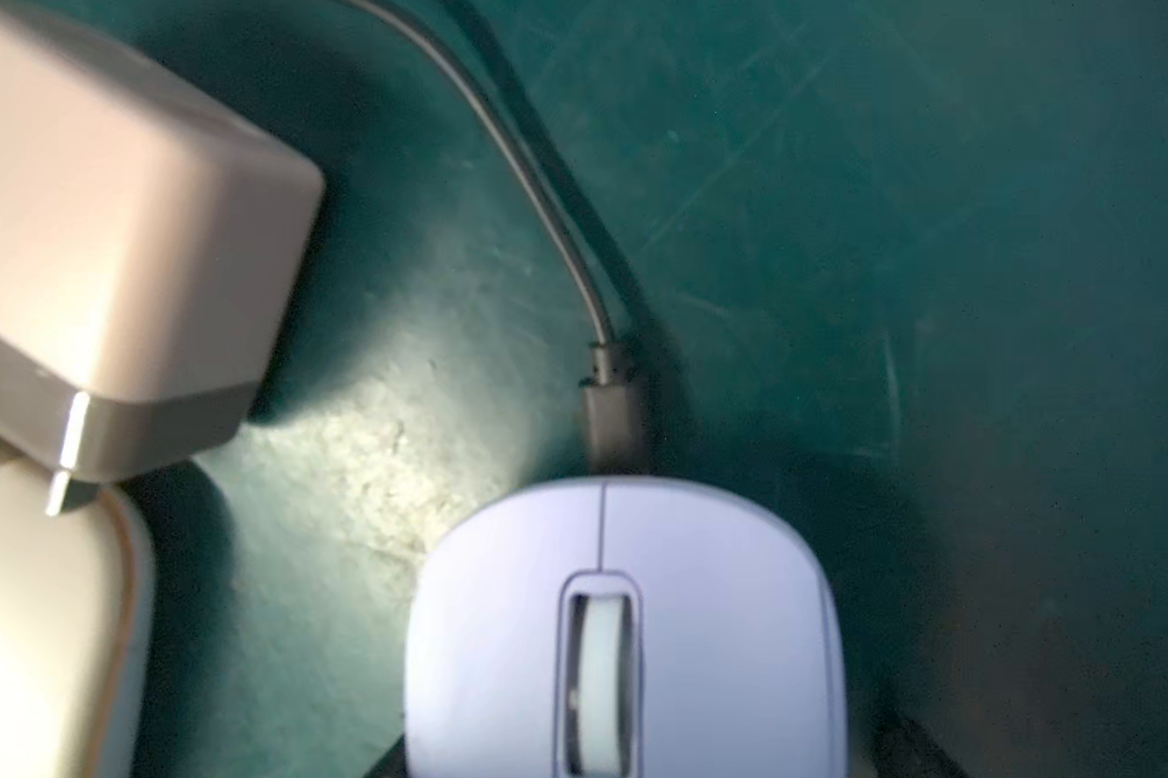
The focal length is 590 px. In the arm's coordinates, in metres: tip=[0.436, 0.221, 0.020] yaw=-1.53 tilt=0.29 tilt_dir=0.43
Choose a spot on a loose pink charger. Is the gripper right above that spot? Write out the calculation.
Loose pink charger: at (69, 215)
Spot straight below the gripper: (648, 772)
Gap right in the image ≈ -0.067 m
Gap up in the image ≈ 0.078 m
Image right, in the arm's axes = (cos(yaw), sin(yaw)) = (cos(-1.53), sin(-1.53)) = (0.041, -0.999)
Image up, in the arm's axes = (-sin(yaw), cos(yaw)) = (0.999, 0.041)
Move = gap right × image right + gap up × image up = -0.067 × (0.041, -0.999) + 0.078 × (0.999, 0.041) = (0.075, 0.070) m
New position = tip + move = (0.436, 0.221) + (0.075, 0.070) = (0.511, 0.291) m
Length of the move = √(0.075² + 0.070²) = 0.103 m
Lined up (within 0.02 m)? 0.103 ≥ 0.02, so no
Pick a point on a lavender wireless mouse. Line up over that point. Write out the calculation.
Lavender wireless mouse: at (626, 709)
Spot straight below the gripper: (648, 772)
Gap right in the image ≈ -0.001 m
Gap up in the image ≈ 0.024 m
Image right, in the arm's axes = (cos(yaw), sin(yaw)) = (cos(-1.53), sin(-1.53)) = (0.041, -0.999)
Image up, in the arm's axes = (-sin(yaw), cos(yaw)) = (0.999, 0.041)
Move = gap right × image right + gap up × image up = -0.001 × (0.041, -0.999) + 0.024 × (0.999, 0.041) = (0.024, 0.002) m
New position = tip + move = (0.436, 0.221) + (0.024, 0.002) = (0.460, 0.223) m
Length of the move = √(0.024² + 0.002²) = 0.024 m
Lined up already (within 0.02 m)? 0.024 ≥ 0.02, so no
